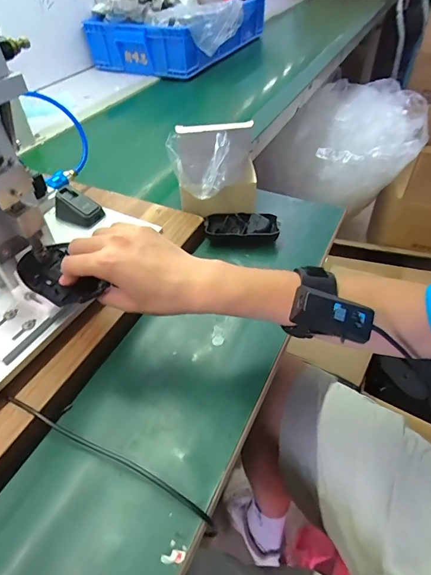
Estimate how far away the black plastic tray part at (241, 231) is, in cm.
57.2
